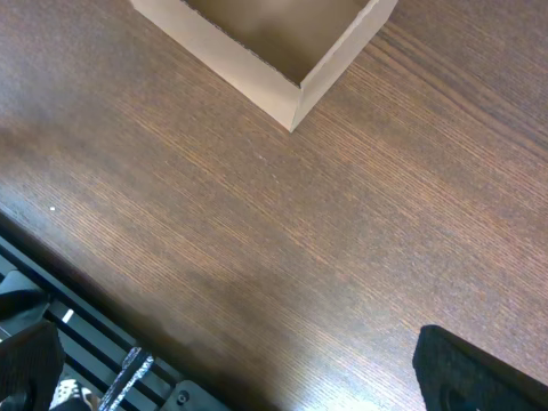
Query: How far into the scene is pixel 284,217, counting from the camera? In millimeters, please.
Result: approximately 330 mm
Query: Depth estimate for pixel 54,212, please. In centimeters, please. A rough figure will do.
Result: approximately 33 cm
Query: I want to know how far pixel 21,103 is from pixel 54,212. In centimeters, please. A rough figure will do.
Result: approximately 11 cm
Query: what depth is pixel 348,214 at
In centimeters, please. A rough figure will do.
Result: approximately 33 cm
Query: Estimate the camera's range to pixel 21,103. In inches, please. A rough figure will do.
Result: approximately 13 in
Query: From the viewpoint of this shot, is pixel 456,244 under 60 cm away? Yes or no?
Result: yes
